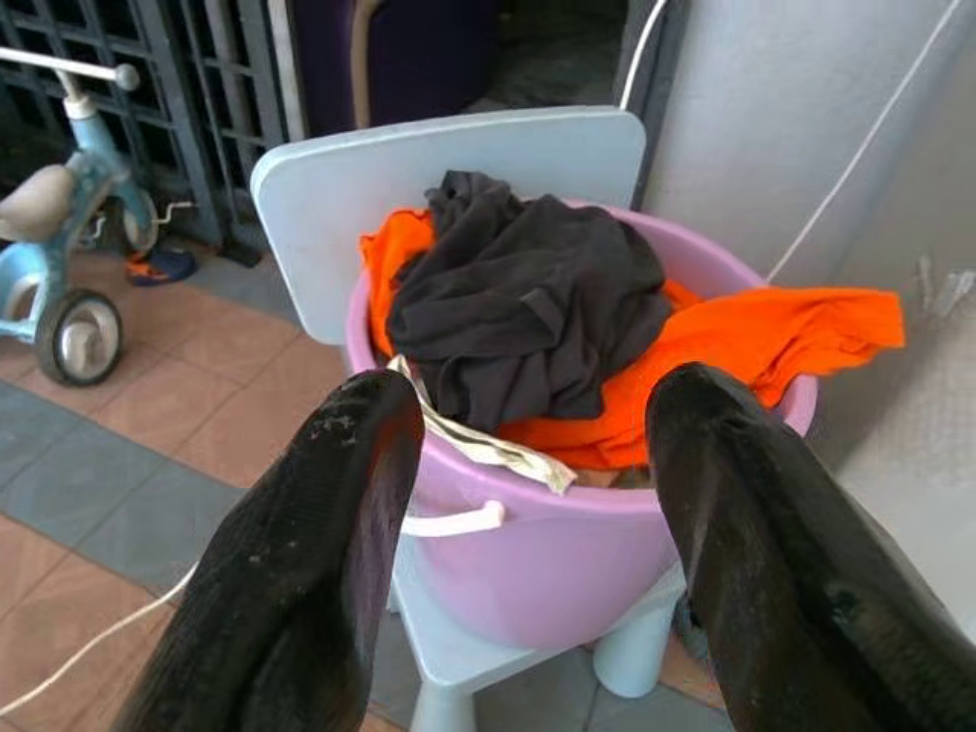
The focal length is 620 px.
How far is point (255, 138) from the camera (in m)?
1.27
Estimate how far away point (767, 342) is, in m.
0.41
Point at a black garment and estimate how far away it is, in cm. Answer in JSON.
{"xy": [534, 298], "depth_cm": 36.5}
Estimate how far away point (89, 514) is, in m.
0.96
